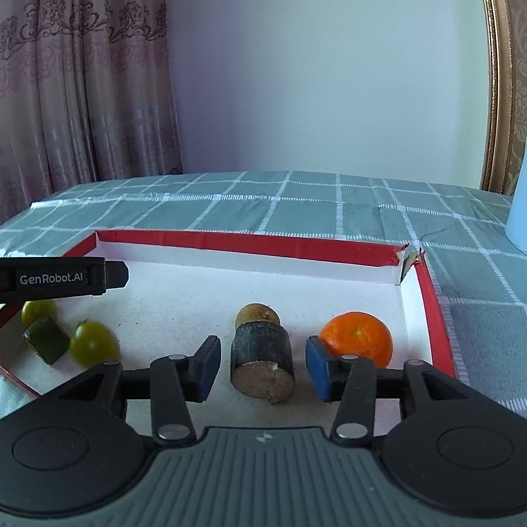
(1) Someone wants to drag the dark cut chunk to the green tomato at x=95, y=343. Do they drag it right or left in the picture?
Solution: left
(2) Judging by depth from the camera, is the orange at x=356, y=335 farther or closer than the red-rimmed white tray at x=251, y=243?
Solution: closer
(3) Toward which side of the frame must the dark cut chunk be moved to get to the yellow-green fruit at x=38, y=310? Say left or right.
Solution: left
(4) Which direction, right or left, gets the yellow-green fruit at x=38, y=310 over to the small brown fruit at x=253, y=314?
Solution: right
